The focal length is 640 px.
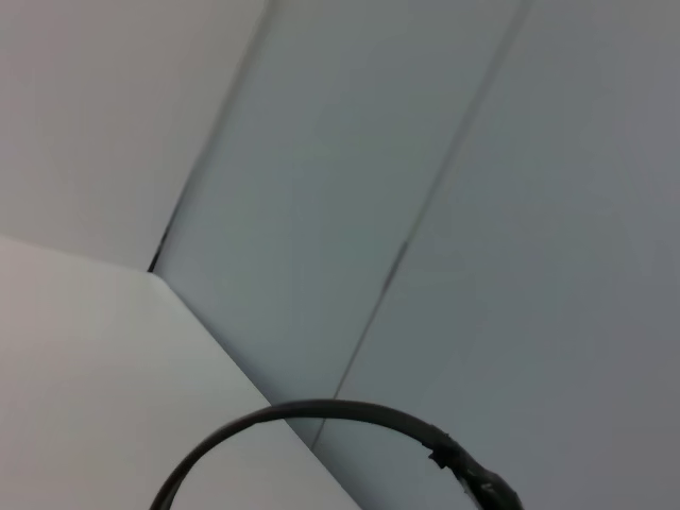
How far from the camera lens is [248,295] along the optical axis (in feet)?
2.29

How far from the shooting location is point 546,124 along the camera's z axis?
18.46 inches

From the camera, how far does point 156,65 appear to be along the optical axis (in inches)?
29.29

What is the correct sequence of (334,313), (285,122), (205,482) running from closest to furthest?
(205,482), (334,313), (285,122)

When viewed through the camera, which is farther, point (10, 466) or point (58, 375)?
point (58, 375)

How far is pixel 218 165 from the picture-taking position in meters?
0.80

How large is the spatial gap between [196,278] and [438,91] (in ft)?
1.27

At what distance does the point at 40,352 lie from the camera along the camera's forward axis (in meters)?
0.53

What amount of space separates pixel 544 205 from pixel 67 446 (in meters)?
0.36

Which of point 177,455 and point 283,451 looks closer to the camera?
point 177,455

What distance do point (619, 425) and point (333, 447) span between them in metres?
0.26

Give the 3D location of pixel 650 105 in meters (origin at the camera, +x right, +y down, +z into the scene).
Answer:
(0.193, -0.096, 0.412)

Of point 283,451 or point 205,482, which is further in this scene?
point 283,451

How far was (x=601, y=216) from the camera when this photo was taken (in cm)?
42.0

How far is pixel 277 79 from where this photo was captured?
74.2cm

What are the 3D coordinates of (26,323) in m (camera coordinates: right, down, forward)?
(-0.277, 0.058, 0.562)

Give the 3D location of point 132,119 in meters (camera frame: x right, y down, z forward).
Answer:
(-0.250, -0.160, 0.756)

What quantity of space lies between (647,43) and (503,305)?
0.649ft

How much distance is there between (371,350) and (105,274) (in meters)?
0.39

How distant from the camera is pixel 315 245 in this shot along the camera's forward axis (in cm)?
63.5

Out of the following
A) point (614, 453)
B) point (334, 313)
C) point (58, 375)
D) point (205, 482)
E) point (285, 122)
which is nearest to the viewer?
point (614, 453)

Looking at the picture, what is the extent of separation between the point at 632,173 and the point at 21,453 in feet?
1.37

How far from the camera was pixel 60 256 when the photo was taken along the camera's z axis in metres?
0.76
